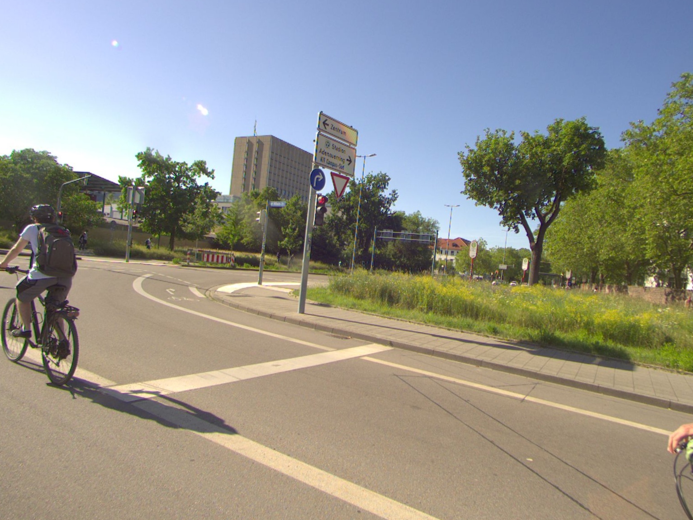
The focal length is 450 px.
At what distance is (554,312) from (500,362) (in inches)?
184

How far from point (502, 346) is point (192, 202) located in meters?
50.4

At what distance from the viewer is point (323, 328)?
10622 millimetres

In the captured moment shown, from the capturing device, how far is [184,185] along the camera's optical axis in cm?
5556

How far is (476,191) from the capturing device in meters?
26.1

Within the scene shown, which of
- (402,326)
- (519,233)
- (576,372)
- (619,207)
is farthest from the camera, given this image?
(619,207)

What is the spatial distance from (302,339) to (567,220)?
54.4m

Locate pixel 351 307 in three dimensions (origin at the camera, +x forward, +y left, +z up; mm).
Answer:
(13841, -149, -1424)

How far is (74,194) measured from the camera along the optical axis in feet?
147

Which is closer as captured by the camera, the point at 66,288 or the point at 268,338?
the point at 66,288

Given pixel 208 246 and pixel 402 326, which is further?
pixel 208 246

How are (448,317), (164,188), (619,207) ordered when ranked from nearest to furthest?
(448,317) → (619,207) → (164,188)

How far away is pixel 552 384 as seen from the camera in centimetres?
783

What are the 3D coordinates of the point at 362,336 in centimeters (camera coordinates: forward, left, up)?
(999, -36, -165)

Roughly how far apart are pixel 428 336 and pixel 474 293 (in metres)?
5.65

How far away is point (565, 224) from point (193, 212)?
43794mm

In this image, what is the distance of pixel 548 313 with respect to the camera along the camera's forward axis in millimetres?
12680

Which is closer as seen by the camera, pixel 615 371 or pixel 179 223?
pixel 615 371

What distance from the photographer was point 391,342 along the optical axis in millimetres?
9610

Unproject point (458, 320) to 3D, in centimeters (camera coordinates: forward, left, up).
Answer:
(1262, -320, -165)

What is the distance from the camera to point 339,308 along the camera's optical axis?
13.9m

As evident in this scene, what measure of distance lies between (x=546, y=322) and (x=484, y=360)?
182 inches

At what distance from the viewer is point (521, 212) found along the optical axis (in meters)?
25.8
